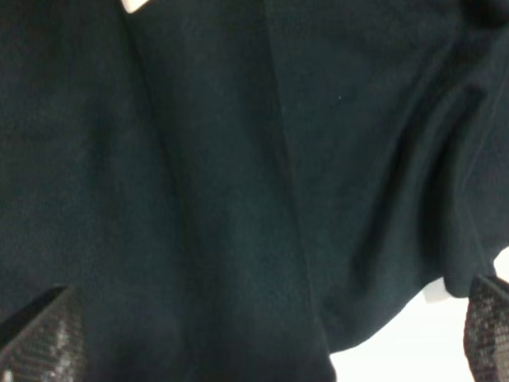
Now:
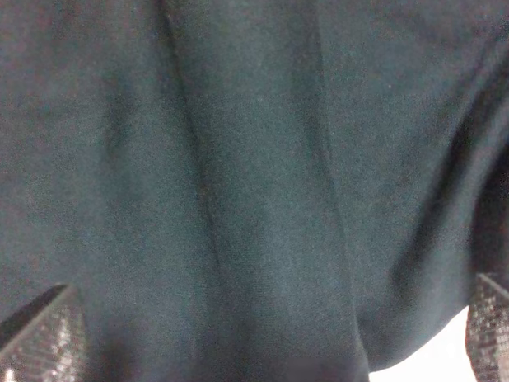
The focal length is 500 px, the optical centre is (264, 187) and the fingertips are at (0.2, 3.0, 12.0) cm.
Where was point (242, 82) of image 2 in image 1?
[202, 103]
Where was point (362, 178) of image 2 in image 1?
[321, 179]
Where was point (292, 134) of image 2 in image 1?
[248, 145]
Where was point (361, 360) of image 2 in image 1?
[322, 348]
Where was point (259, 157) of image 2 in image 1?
[220, 165]
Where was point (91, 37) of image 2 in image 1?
[75, 69]
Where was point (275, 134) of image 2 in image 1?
[233, 146]
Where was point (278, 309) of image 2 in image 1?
[248, 298]
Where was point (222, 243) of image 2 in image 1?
[196, 242]
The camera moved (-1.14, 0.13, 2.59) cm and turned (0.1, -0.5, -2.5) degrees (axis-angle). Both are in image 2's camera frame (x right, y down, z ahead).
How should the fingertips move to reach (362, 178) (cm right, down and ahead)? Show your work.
Same point in image 1: (321, 179)
Lens distortion: small
With the camera's turn undone = (321, 179) rotated by (-0.1, 0.5, 2.5) degrees = (326, 182)
Disparity in x = 326 - 362 = -36 px
Pixels from centre = 326 - 264 = 62 px
Depth = (focal length * move right - pixels from centre * move ahead) / disparity = (500 * (-1.14) - 62 * 2.59) / (-36) = (-570 - 160.58) / (-36) = -730.58 / (-36) = 20.3 cm
Right of the camera = (x - centre x) * depth / focal length = (362 - 264) * 20.3 / 500 = 4.0 cm
Down from the camera = (y - centre y) * depth / focal length = (178 - 187) * 20.3 / 500 = -0.4 cm
From the fingertips = (right, down, depth) - fingertips = (4.0, -0.4, 20.3) - (0.2, 3.0, 12.0) = (3.8, -3.4, 8.3) cm
Between the fingers? no
